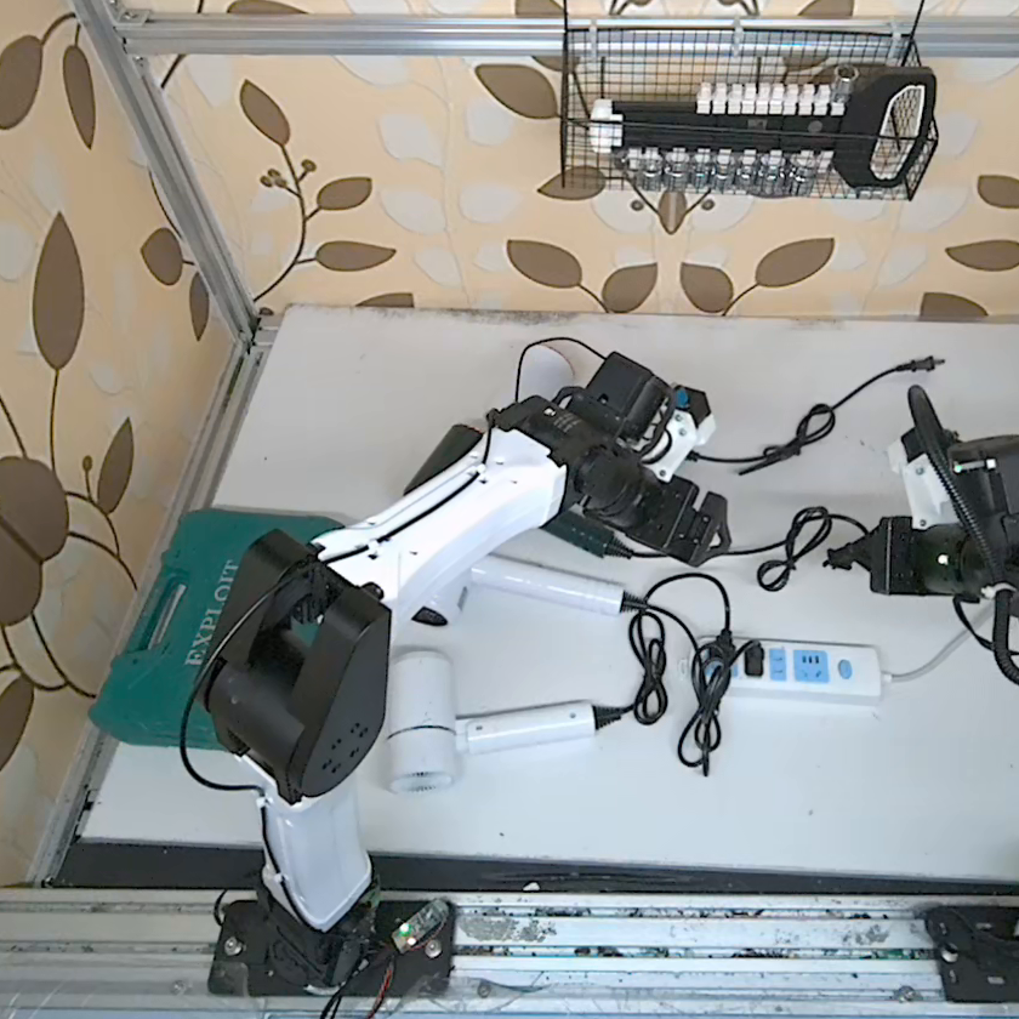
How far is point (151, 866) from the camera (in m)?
0.816
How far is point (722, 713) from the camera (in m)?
0.864
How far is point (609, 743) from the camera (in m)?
0.871
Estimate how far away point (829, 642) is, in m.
0.902
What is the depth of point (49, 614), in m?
0.860
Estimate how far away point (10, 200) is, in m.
0.814
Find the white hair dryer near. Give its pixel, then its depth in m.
(425, 739), 0.822 m
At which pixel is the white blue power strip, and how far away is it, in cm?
(817, 670), 88.7 cm
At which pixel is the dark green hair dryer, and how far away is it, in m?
(586, 533), 0.978 m
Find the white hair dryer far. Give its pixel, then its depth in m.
(818, 422), 1.110 m
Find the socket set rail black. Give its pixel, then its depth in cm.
(872, 123), 85.1 cm
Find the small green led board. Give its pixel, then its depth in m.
(420, 923), 0.758 m
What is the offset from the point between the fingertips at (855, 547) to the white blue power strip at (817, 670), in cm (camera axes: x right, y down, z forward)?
-3.0, 12.7, 3.2
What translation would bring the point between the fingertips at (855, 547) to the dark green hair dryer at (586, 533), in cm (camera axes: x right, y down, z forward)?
-26.2, 0.3, 12.3
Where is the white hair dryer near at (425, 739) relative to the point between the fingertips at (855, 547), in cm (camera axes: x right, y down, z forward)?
-40.5, 17.1, -3.4
